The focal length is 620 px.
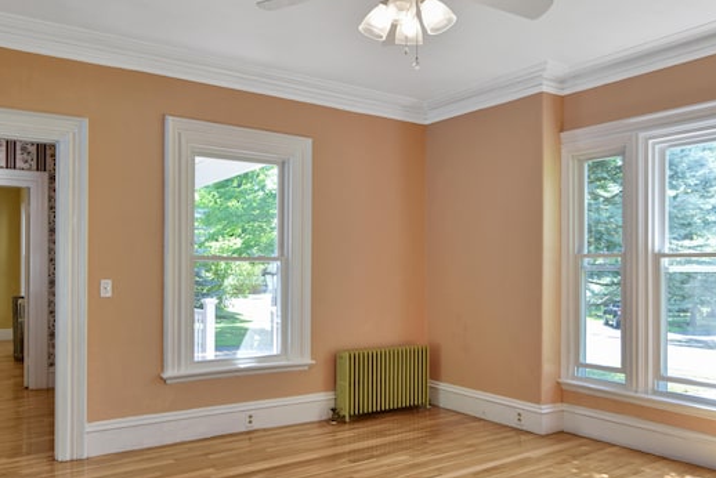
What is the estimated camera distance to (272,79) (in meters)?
4.82

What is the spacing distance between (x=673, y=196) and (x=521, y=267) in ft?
3.95

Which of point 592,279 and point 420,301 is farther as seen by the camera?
point 420,301

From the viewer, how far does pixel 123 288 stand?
4.22 meters

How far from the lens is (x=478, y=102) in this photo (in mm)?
5306

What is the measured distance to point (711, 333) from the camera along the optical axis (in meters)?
4.11

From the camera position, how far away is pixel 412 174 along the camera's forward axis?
19.0 feet

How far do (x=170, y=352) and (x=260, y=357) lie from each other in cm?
75

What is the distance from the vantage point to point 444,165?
5.68 m

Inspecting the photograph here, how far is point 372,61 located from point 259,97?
0.95m

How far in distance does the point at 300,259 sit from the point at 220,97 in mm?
1418

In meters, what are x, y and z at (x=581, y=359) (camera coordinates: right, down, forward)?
(1.71, 0.93, 4.83)

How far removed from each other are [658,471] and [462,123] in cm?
307

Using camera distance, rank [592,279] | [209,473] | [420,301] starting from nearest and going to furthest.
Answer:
[209,473] → [592,279] → [420,301]

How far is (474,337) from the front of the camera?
5333mm

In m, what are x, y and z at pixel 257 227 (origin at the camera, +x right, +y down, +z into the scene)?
(-0.80, -0.10, 4.92)

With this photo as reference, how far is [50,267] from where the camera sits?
246 inches

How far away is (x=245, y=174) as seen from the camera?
486cm

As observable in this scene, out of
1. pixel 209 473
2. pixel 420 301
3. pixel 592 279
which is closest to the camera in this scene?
pixel 209 473

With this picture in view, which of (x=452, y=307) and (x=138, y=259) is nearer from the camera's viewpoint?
(x=138, y=259)

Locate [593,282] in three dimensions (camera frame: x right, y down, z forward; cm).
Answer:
(180, 33, 478)

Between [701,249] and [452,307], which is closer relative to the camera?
[701,249]

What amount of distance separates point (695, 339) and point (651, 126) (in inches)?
57.9
